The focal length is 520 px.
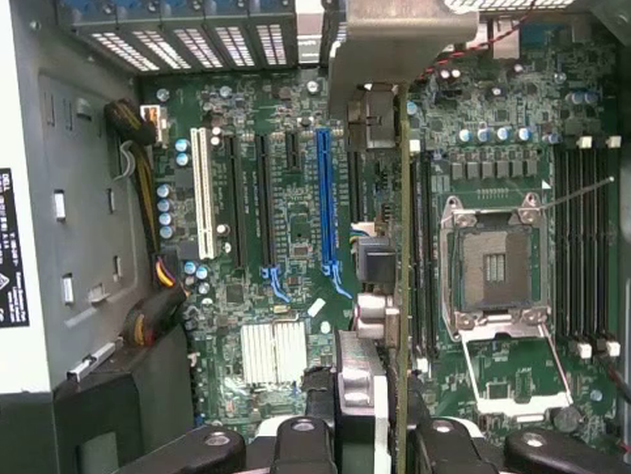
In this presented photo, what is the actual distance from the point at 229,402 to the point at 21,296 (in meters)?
0.188

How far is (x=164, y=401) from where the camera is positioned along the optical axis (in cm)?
29.0

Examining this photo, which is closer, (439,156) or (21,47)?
(21,47)

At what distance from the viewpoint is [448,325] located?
1.174 ft

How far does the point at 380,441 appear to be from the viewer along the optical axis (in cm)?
12.0

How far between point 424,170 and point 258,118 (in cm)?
11.7

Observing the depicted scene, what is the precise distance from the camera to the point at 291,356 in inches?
13.98

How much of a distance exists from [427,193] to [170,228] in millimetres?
175

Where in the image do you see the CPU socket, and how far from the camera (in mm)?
(496,265), 355 mm

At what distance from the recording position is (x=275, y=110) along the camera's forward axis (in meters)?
0.346

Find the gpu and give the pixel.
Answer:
(399, 36)

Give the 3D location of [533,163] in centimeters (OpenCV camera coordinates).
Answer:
(14.9, -5.0, 34.5)

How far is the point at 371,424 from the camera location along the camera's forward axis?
120mm

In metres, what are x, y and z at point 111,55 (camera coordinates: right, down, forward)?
(-0.113, -0.101, 0.287)

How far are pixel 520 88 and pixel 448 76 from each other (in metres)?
0.052

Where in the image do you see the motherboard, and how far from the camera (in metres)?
(266, 173), 0.347 metres

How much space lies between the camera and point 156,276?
0.333 metres

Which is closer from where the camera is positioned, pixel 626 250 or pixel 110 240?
pixel 110 240

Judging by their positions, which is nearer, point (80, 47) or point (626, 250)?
point (80, 47)

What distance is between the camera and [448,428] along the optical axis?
111 mm
